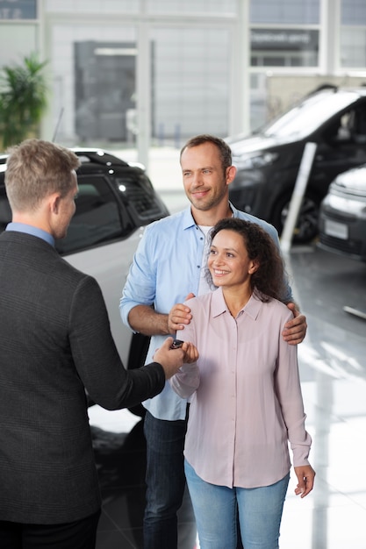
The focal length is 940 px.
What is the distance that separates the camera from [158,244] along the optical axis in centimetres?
330

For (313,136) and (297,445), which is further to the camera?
(313,136)

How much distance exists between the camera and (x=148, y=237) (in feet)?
11.0

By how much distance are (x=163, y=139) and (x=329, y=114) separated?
20.7 ft

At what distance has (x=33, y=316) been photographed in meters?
2.28

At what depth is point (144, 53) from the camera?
17344 millimetres

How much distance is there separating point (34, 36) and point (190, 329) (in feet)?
48.9

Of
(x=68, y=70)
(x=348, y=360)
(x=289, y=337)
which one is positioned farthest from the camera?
(x=68, y=70)

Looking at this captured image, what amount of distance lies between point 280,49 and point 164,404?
15.7 meters

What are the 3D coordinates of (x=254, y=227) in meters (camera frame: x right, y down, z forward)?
(0.22, -0.14, 2.84)

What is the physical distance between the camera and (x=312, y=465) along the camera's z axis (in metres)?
4.89

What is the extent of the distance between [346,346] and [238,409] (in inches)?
179

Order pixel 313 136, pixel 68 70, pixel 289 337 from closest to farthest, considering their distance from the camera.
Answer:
1. pixel 289 337
2. pixel 313 136
3. pixel 68 70

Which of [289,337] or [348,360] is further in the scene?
[348,360]

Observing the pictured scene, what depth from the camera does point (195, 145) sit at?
323 centimetres

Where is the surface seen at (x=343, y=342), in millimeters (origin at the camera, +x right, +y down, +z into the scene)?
(1240, 525, 7277)

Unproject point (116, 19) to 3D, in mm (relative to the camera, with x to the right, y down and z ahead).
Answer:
(-1202, -4595, 16984)

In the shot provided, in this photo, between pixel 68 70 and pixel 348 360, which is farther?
pixel 68 70

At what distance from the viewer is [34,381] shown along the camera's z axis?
2332 mm

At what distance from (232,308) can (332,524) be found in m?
1.76

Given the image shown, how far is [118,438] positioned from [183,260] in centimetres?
228

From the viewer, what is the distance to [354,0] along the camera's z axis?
18.1 meters

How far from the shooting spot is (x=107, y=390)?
238 cm
